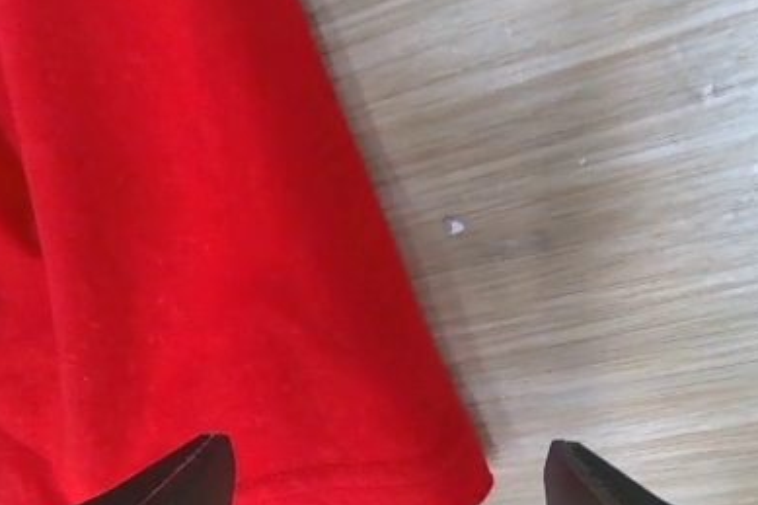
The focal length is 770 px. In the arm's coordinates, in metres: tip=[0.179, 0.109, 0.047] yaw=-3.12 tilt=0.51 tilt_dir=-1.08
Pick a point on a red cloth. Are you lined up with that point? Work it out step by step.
Red cloth: pixel (80, 229)
Going straight down, the gripper lands at: (421, 384)
Offset right in the image ~ -0.080 m
Offset up in the image ~ 0.033 m
Image right, in the arm's axes = (cos(yaw), sin(yaw)) = (cos(-3.12), sin(-3.12)) = (-1.000, -0.022)
Image up, in the arm's axes = (-sin(yaw), cos(yaw)) = (0.022, -1.000)
Move = offset right * image right + offset up * image up = -0.080 * (-1.000, -0.022) + 0.033 * (0.022, -1.000) = (0.081, -0.031) m
New position = tip + move = (0.179, 0.109) + (0.081, -0.031) = (0.260, 0.078) m
Length of the move = sqrt(0.081**2 + (-0.031)**2) = 0.087 m
Lined up (within 0.02 m)? 0.087 >= 0.02, so no
